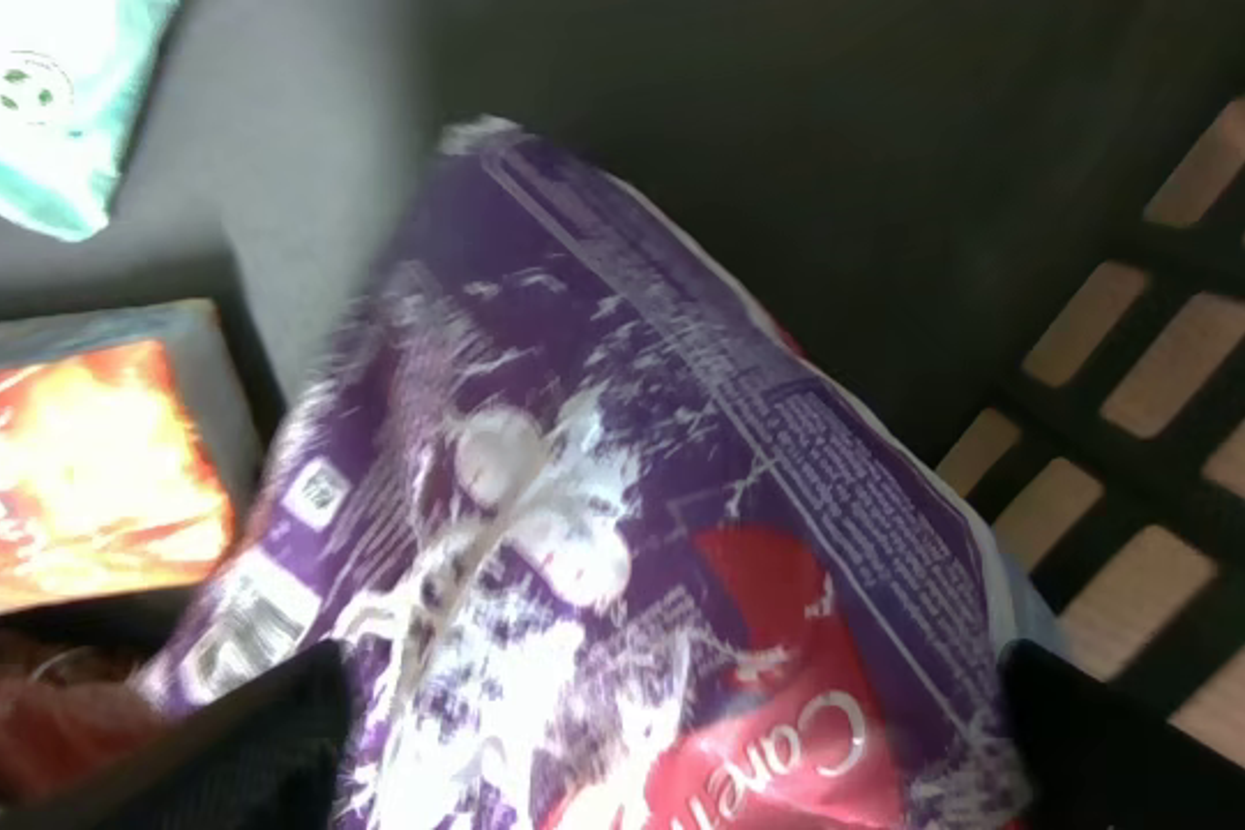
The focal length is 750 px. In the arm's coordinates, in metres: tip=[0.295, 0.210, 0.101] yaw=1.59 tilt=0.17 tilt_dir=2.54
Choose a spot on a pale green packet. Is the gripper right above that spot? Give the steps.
Pale green packet: at (42, 65)
Spot straight below the gripper: (662, 681)
Error right in the image ≈ -0.093 m
Error up in the image ≈ 0.077 m
Image right, in the arm's axes = (cos(yaw), sin(yaw)) = (cos(1.59), sin(1.59)) = (-0.019, 1.000)
Image up, in the arm's axes = (-sin(yaw), cos(yaw)) = (-1.000, -0.019)
Move = error right × image right + error up × image up = -0.093 × (-0.019, 1.000) + 0.077 × (-1.000, -0.019) = (-0.075, -0.094) m
New position = tip + move = (0.295, 0.210) + (-0.075, -0.094) = (0.220, 0.116) m
Distance to move = √((-0.075)² + (-0.094)²) = 0.120 m
Lined up (within 0.02 m)? 0.120 ≥ 0.02, so no
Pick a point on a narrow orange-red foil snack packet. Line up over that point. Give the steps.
Narrow orange-red foil snack packet: at (77, 499)
Spot straight below the gripper: (662, 681)
Error right in the image ≈ -0.102 m
Error up in the image ≈ 0.004 m
Image right, in the arm's axes = (cos(yaw), sin(yaw)) = (cos(1.59), sin(1.59)) = (-0.019, 1.000)
Image up, in the arm's axes = (-sin(yaw), cos(yaw)) = (-1.000, -0.019)
Move = error right × image right + error up × image up = -0.102 × (-0.019, 1.000) + 0.004 × (-1.000, -0.019) = (-0.002, -0.102) m
New position = tip + move = (0.295, 0.210) + (-0.002, -0.102) = (0.293, 0.108) m
Distance to move = √((-0.002)² + (-0.102)²) = 0.102 m
Lined up before moving (within 0.02 m)? 0.102 ≥ 0.02, so no
